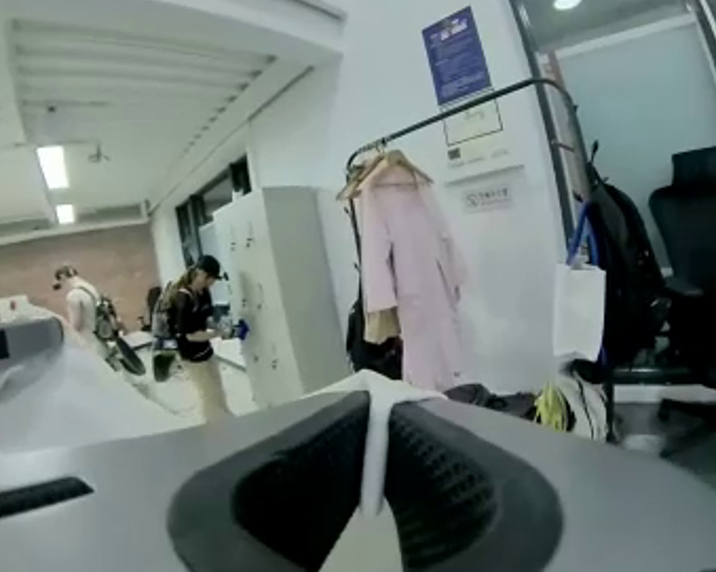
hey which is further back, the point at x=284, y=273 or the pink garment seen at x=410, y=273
point at x=284, y=273
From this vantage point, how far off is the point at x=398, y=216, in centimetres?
123
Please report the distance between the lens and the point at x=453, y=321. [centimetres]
142
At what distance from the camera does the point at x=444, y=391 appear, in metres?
1.41
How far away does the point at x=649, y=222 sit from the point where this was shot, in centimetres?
122
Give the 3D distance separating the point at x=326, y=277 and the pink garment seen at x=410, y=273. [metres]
1.18
